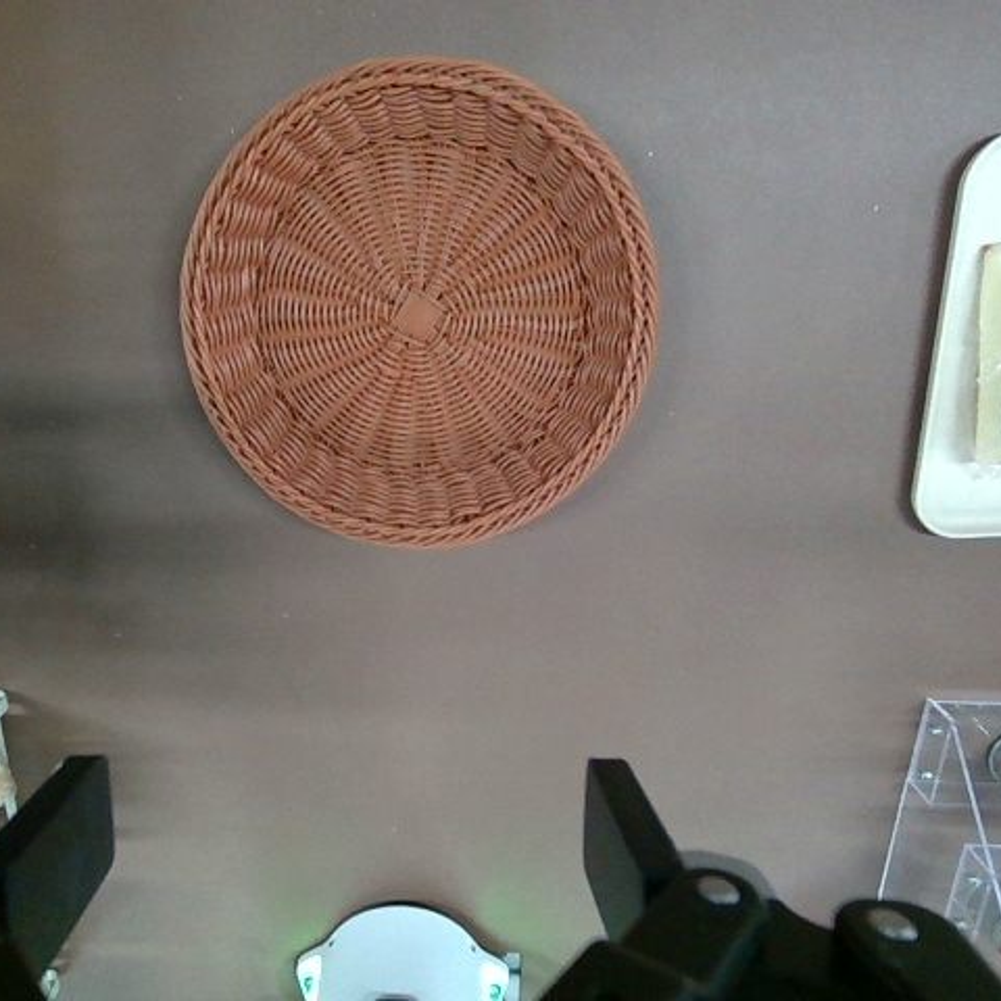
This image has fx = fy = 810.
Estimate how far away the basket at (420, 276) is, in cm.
48.2
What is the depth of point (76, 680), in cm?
64.3
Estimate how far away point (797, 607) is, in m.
0.600
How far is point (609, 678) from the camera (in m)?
0.624
